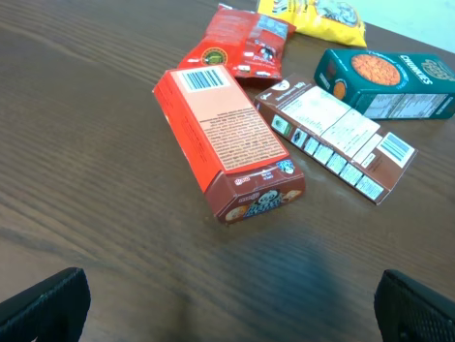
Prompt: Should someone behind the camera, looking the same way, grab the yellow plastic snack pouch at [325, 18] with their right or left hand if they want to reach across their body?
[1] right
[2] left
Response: [2] left

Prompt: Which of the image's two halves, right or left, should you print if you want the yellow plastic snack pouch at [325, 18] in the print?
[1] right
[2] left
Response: [1] right

